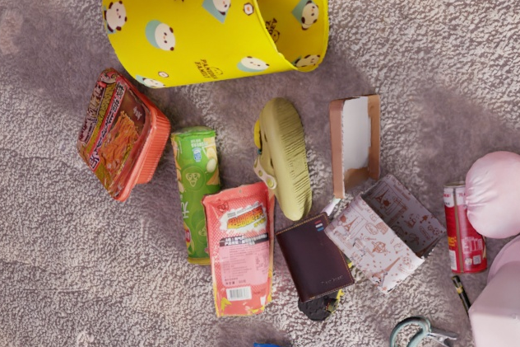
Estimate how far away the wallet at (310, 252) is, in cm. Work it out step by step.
Edges: (299, 221), (328, 293)
Actual size ≈ 12.0 cm
Size in pixels = √((328 − 299)² + (293 − 221)²) = 78 px
Focal length ≈ 750 px
Depth = focal length × actual size / size in pixels = 750 × 12.0 / 78 = 115.4 cm
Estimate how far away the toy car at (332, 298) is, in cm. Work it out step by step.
Edges: (346, 258), (302, 312)
Actual size ≈ 11.1 cm
Size in pixels = √((346 − 302)² + (312 − 258)²) = 70 px
Depth = focal length × actual size / size in pixels = 750 × 11.1 / 70 = 118.9 cm
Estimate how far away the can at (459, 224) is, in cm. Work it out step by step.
Edges: (459, 182), (470, 273)
Actual size ≈ 13.3 cm
Size in pixels = √((470 − 459)² + (273 − 182)²) = 92 px
Depth = focal length × actual size / size in pixels = 750 × 13.3 / 92 = 108.4 cm
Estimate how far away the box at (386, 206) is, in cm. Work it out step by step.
Edges: (330, 103), (413, 272)
Actual size ≈ 26.8 cm
Size in pixels = √((413 − 330)² + (272 − 103)²) = 188 px
Depth = focal length × actual size / size in pixels = 750 × 26.8 / 188 = 106.9 cm
